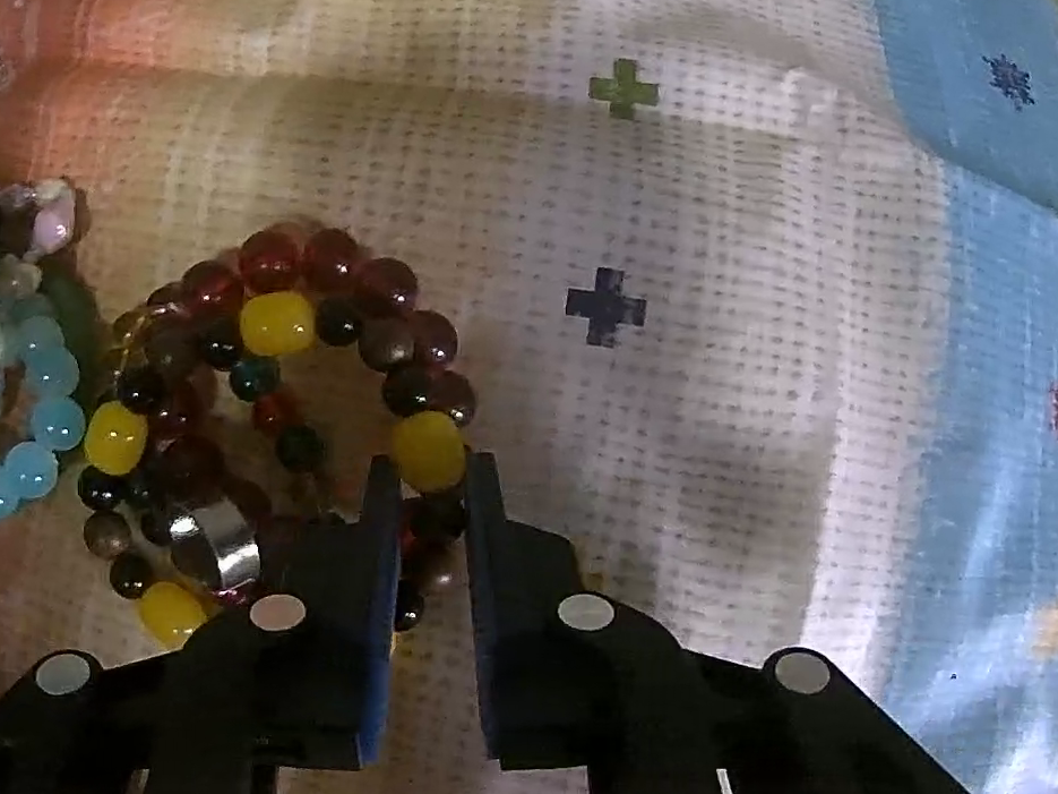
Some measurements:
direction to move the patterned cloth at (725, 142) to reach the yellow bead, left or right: left
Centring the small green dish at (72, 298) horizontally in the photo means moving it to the right.
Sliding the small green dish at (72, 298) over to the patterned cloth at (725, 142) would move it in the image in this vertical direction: up.
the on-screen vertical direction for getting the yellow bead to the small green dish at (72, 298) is up
